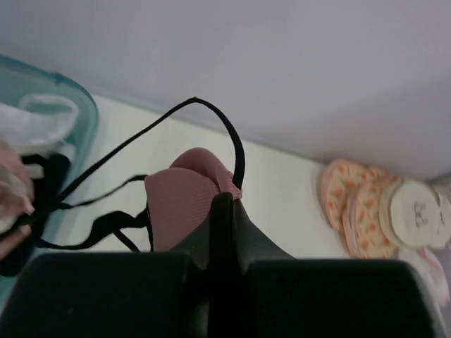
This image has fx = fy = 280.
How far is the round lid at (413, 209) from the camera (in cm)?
67.0
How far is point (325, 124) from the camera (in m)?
0.612
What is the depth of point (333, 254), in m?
0.626
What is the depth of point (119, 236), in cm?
44.8
